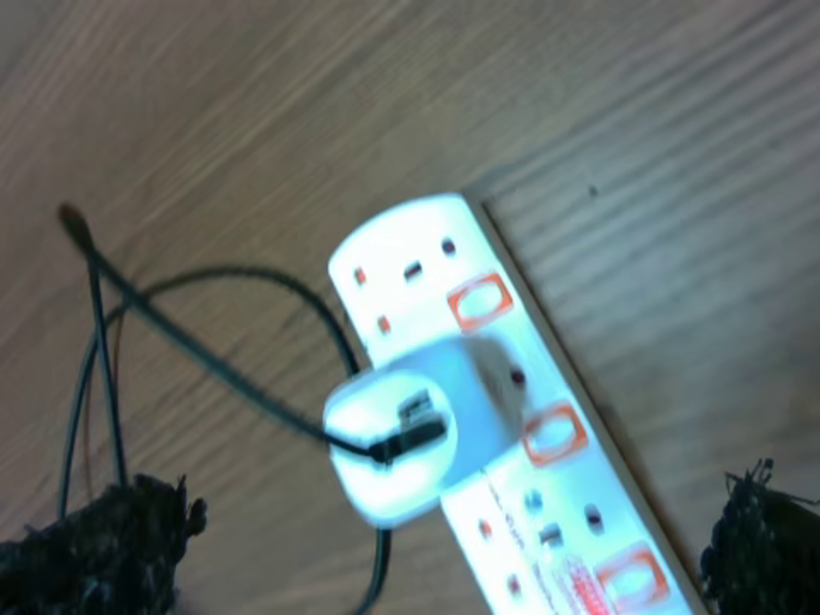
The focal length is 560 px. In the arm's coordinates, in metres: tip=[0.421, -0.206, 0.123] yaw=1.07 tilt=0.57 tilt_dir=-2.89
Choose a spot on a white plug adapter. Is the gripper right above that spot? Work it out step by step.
White plug adapter: at (448, 385)
Where the gripper would land: (584, 395)
Offset right in the image ≈ -0.034 m
Offset up in the image ≈ 0.008 m
Image right, in the arm's axes = (cos(yaw), sin(yaw)) = (cos(1.07), sin(1.07)) = (0.480, 0.877)
Image up, in the arm's axes = (-sin(yaw), cos(yaw)) = (-0.877, 0.480)
Move = offset right · image right + offset up · image up = -0.034 · (0.480, 0.877) + 0.008 · (-0.877, 0.480) = (-0.023, -0.026) m
Target = tip + move = (0.421, -0.206) + (-0.023, -0.026) = (0.398, -0.232) m
Length of the move = √((-0.023)² + (-0.026)²) = 0.035 m
Lined up (within 0.02 m)? 0.035 ≥ 0.02, so no
